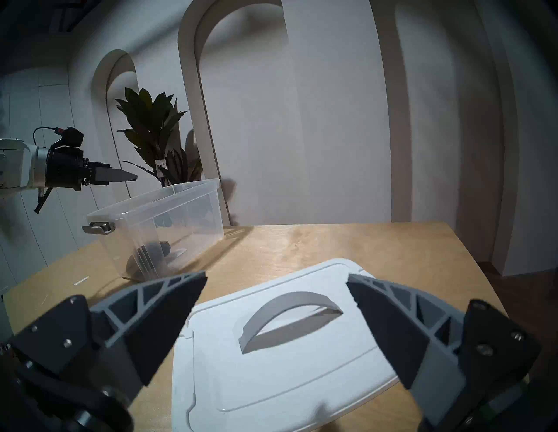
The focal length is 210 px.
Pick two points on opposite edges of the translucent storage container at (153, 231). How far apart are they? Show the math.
True size ~ 27.1 cm
Edge pixels: (106, 250), (220, 213)
Apparent size = sqrt((220 - 106)**2 + (250 - 213)**2) = 120 px
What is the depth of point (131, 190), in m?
2.262
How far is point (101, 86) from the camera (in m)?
1.844
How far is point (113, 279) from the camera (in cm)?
45.5
